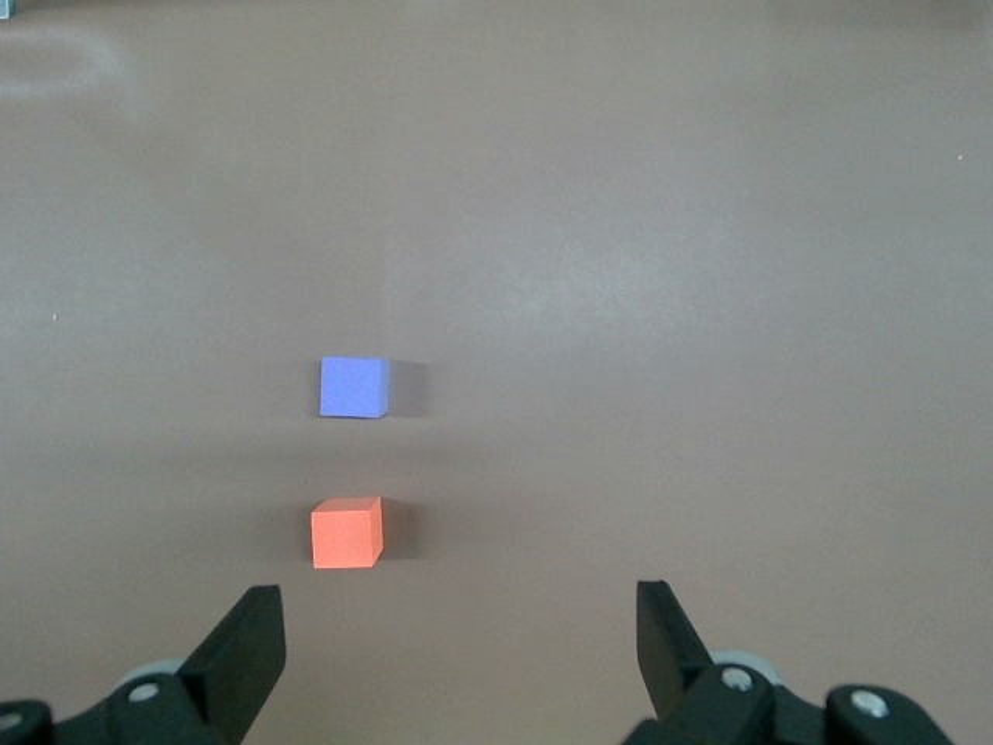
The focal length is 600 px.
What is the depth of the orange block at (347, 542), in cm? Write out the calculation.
Real span ≈ 7.1 cm
Edge pixels: (347, 498), (347, 567)
Apparent span = 567 - 498 = 69 px
Distance from the camera = focal length * real span / apparent span = 600 * 7.1 / 69 = 61.7 cm
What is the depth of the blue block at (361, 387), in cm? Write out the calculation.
Real span ≈ 6.8 cm
Edge pixels: (322, 386), (389, 389)
Apparent span = sqrt((389 - 322)^2 + (389 - 386)^2) = 67 px
Distance from the camera = focal length * real span / apparent span = 600 * 6.8 / 67 = 60.9 cm
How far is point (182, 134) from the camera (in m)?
0.664
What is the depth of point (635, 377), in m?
0.677
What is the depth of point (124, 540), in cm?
68.8
